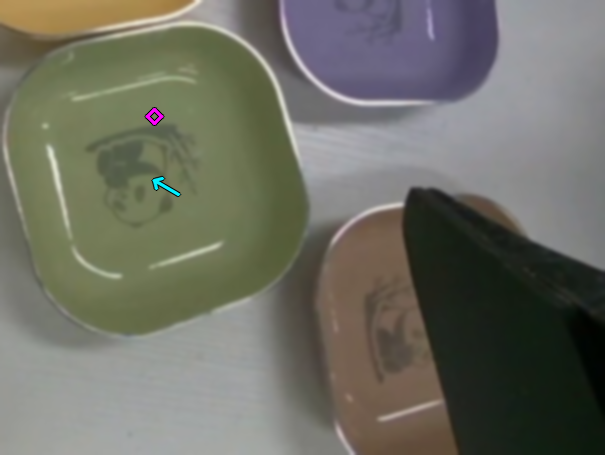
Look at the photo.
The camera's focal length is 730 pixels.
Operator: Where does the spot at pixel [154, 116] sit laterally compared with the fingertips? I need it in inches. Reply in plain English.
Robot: My estimate is 1.0 inches left.
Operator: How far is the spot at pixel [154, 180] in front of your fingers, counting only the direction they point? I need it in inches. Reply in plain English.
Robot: Something like 5.4 inches.
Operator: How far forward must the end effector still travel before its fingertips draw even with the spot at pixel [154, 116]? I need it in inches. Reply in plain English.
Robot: 6.5 inches from the fingertips.
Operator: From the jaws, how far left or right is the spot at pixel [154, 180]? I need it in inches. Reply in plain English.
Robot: Around 1.0 inches left.
